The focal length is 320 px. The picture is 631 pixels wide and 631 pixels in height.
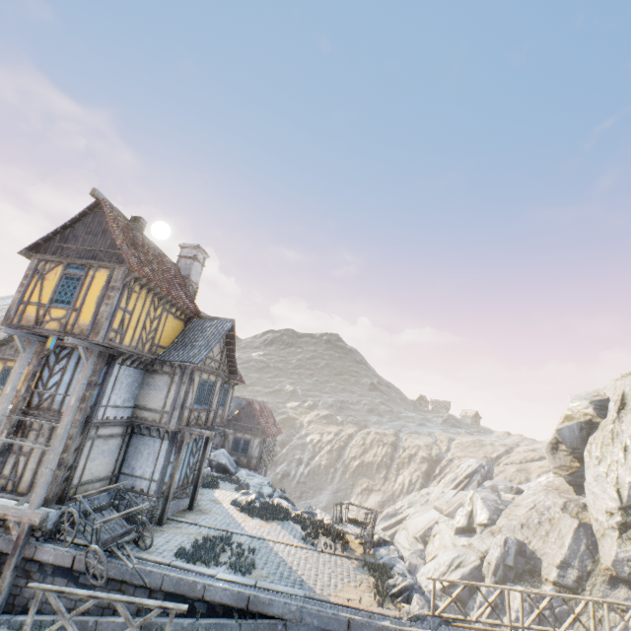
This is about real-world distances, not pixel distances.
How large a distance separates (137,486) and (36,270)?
1025cm

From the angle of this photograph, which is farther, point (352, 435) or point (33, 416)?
point (352, 435)

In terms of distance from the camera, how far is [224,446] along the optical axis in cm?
2942

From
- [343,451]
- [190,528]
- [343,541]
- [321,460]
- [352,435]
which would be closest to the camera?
[190,528]

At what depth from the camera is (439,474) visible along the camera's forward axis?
52375mm

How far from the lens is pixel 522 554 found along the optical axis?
26.2m

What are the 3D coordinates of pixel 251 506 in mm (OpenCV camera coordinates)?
(-3616, 10847, 17938)

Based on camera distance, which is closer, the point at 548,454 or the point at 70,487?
the point at 70,487

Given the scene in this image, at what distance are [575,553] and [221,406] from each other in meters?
28.4

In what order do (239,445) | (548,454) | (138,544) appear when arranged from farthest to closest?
1. (548,454)
2. (239,445)
3. (138,544)

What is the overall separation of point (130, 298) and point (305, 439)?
57.2 m

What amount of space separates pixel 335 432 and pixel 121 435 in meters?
59.2

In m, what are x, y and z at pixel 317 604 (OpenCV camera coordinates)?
(0.08, 9.14, 9.97)

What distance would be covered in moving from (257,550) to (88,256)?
13.9m

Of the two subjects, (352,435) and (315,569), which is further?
(352,435)

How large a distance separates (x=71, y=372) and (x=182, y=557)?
858cm

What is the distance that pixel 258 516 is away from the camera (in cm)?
1666

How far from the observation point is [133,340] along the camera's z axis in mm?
13516

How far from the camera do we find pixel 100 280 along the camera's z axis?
12.3 metres

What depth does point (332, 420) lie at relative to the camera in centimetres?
7556

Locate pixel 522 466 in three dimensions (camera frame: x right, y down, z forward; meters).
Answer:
(32.65, 23.92, 49.88)

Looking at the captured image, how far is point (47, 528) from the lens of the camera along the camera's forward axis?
11.0 metres

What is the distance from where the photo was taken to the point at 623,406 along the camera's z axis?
980 inches
